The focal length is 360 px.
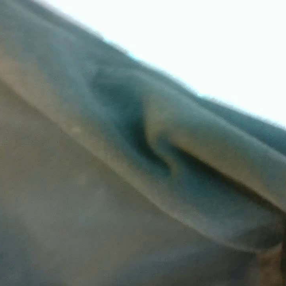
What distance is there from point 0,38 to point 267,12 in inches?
4.77

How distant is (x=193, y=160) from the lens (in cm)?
14.9

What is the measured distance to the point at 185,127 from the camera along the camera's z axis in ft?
0.476

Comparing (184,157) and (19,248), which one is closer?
(184,157)

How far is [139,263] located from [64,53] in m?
0.101

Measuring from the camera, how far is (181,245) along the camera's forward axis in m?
0.157

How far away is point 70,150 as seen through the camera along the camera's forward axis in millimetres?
171

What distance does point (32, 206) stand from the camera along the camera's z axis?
0.176m

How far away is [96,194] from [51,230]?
2.8 centimetres

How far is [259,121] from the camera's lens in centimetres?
16.5

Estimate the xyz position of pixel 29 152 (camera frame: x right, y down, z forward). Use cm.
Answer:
(-5.2, 0.5, 17.4)

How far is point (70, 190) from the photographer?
0.562 feet

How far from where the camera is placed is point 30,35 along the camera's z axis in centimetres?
16.7

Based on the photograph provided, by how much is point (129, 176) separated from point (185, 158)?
26 millimetres

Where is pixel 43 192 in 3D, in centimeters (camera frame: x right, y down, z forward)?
(-4.6, 2.3, 17.4)

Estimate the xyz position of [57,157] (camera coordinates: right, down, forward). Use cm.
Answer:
(-3.9, 0.7, 17.2)

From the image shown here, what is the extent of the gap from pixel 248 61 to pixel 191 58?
0.088 ft

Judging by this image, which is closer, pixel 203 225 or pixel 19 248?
pixel 203 225

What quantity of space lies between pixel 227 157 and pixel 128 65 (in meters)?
0.065

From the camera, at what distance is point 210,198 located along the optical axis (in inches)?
5.75
